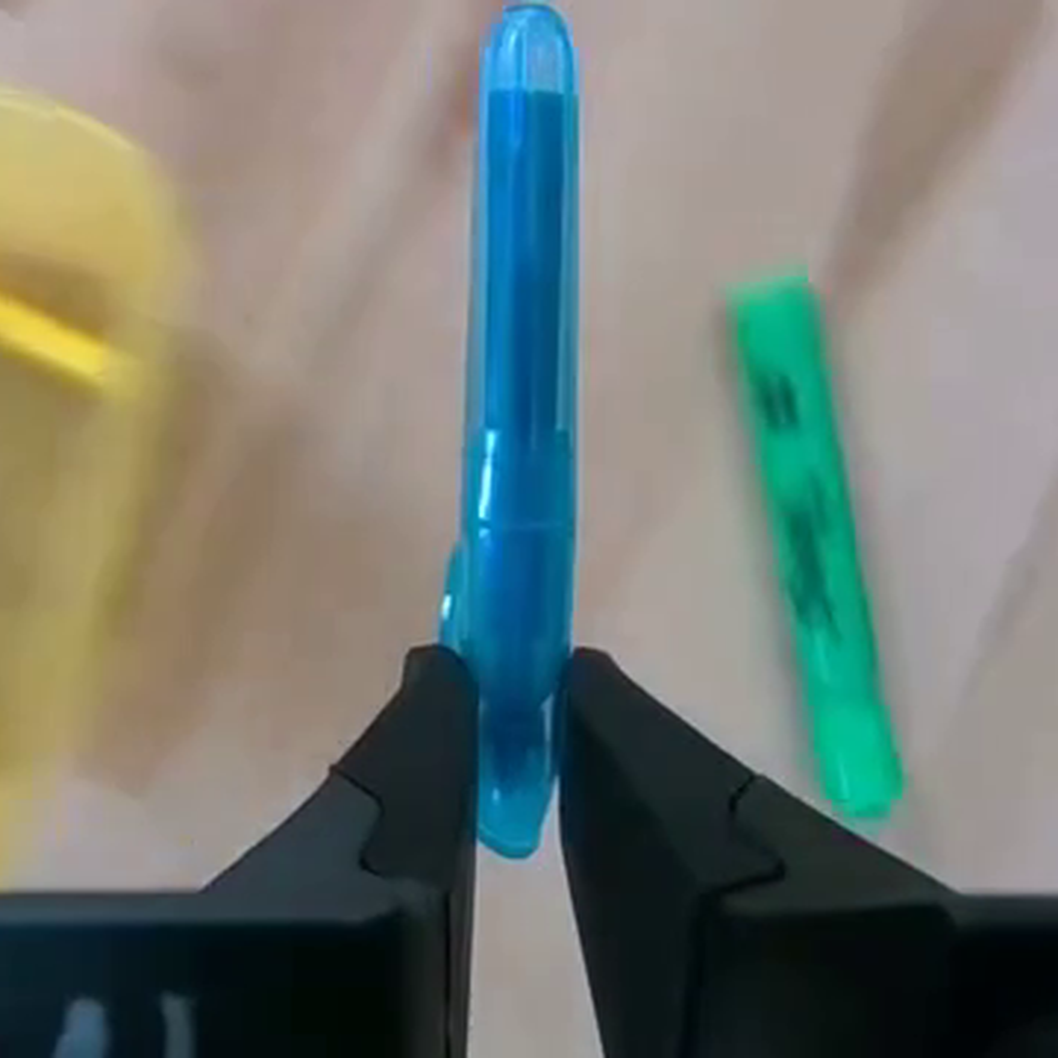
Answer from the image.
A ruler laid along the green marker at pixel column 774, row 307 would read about twelve centimetres.
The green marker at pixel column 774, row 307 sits twenty-one centimetres from the camera.
